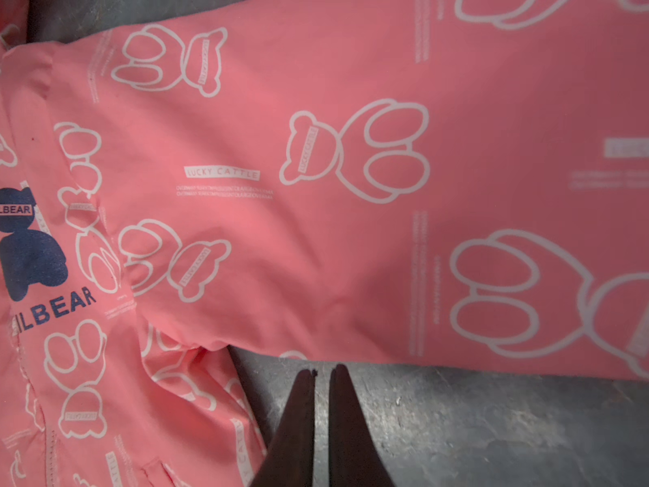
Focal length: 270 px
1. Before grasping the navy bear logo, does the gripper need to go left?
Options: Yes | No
Yes
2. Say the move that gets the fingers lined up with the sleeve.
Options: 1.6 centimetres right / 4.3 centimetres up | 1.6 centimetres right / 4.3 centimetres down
1.6 centimetres right / 4.3 centimetres up
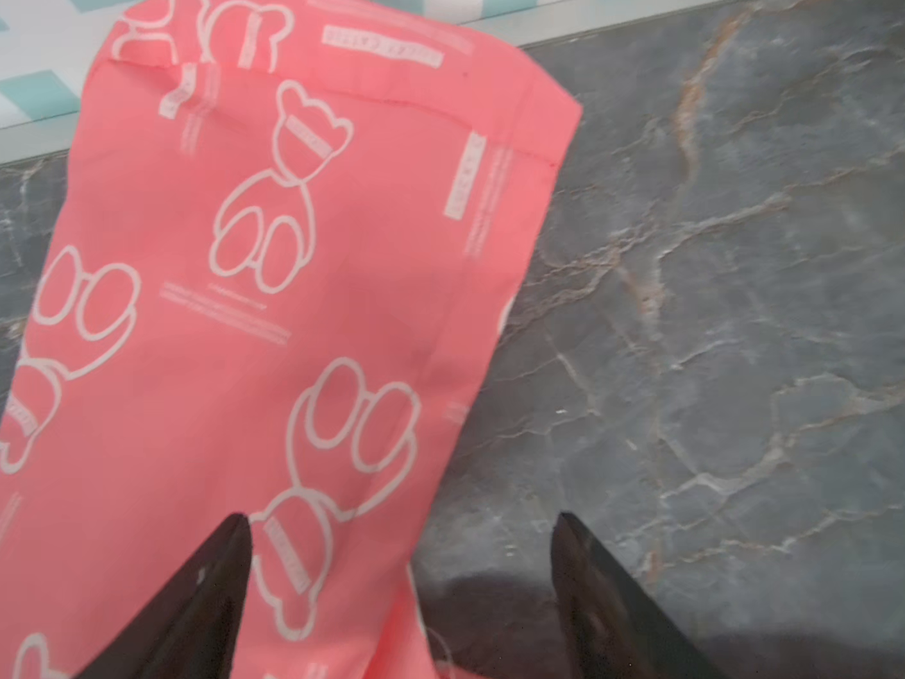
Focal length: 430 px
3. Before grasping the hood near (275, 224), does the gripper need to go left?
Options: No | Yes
Yes
